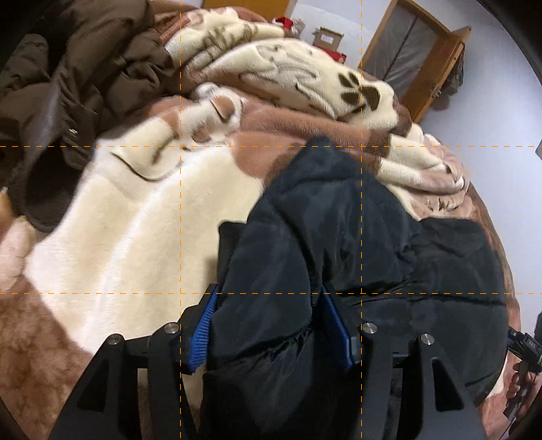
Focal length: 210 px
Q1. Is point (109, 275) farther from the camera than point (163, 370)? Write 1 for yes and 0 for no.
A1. 1

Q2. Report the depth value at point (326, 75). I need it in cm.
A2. 33

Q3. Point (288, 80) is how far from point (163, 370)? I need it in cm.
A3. 44

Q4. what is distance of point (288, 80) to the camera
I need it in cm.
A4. 32

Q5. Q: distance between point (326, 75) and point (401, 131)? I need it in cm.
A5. 23

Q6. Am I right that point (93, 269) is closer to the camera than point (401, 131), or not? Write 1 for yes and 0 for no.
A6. 1

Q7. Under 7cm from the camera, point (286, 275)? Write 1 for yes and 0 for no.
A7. 0

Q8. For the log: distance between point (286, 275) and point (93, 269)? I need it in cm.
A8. 17

